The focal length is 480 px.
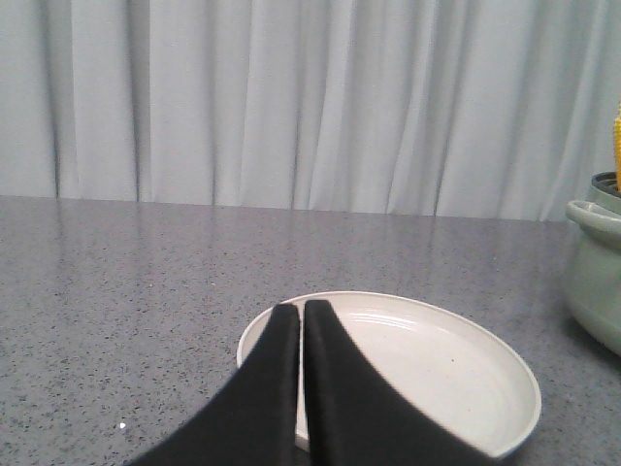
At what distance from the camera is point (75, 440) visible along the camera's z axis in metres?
0.28

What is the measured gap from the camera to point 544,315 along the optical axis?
0.47 meters

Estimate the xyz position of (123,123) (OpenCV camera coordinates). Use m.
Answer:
(-0.273, -0.133, 0.736)

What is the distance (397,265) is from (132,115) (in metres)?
0.46

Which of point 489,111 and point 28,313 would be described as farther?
point 489,111

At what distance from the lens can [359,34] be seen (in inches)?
28.40

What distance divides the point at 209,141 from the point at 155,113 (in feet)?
0.29

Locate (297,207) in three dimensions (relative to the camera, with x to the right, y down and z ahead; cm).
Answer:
(-0.8, -0.6, 79.7)

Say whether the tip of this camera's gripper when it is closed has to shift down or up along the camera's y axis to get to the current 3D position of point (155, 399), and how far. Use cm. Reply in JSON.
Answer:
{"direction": "down", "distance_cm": 9.3}

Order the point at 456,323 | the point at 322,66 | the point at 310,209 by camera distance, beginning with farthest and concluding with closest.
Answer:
the point at 310,209 > the point at 322,66 > the point at 456,323

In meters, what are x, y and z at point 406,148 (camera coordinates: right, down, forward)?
(0.166, -0.100, 0.765)

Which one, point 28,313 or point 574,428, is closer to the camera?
point 574,428

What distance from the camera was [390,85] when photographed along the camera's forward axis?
753 mm

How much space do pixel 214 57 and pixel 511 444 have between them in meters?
0.65

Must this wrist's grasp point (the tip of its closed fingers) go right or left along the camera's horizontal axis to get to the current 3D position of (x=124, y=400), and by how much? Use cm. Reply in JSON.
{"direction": "left", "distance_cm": 11.5}

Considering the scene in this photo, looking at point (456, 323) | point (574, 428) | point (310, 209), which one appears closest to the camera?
point (574, 428)

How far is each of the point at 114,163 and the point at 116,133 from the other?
0.05 meters

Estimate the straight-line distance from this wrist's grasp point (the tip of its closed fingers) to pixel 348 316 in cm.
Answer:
29.6

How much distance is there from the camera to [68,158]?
757 millimetres

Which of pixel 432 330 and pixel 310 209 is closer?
pixel 432 330

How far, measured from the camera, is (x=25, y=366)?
340 mm

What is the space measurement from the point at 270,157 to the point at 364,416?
70.6 centimetres

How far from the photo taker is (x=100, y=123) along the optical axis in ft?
2.40

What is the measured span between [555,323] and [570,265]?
61mm

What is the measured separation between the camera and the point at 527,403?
297 millimetres

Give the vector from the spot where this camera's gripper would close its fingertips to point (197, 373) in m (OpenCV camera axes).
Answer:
(-0.075, 0.086, 0.222)

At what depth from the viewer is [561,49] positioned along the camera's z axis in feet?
2.51
